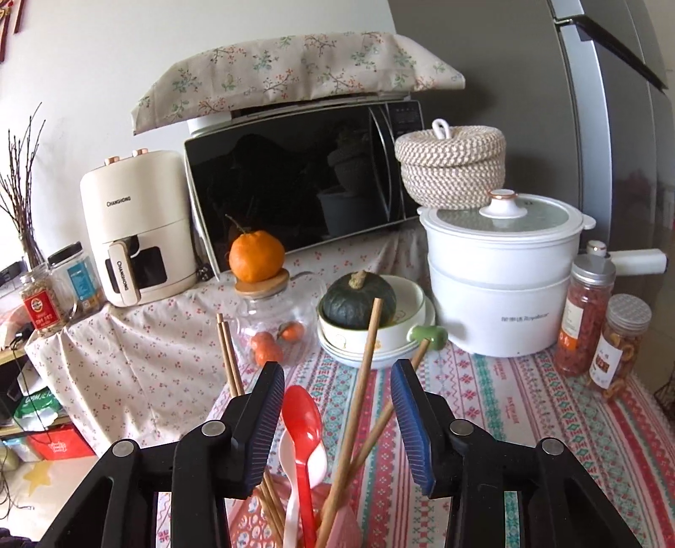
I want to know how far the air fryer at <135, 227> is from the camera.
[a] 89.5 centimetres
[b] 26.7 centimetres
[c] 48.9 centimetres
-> [c]
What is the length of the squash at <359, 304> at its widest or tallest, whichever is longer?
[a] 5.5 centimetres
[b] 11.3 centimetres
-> [b]
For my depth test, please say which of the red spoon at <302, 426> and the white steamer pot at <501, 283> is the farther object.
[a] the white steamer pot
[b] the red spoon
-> [a]
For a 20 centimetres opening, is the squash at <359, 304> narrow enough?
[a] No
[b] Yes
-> [b]
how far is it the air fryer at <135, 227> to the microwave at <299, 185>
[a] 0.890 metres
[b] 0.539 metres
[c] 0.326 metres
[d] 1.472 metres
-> [c]
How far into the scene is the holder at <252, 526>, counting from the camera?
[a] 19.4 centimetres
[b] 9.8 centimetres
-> [a]
